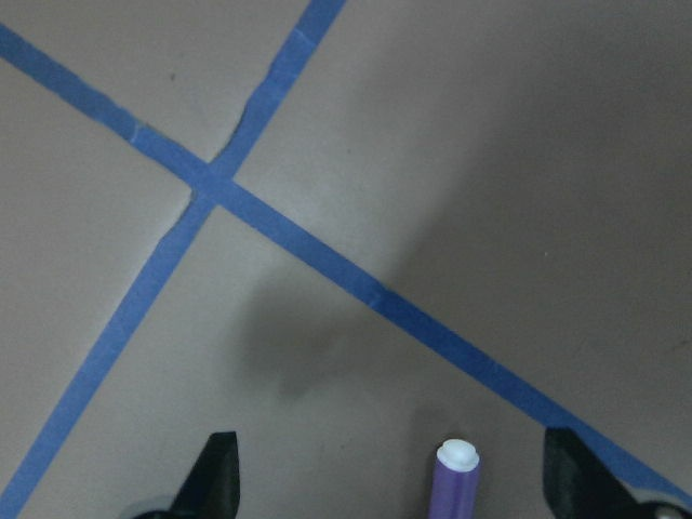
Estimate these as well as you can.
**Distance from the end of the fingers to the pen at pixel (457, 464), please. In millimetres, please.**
Around 37 millimetres to the pen at pixel (457, 464).

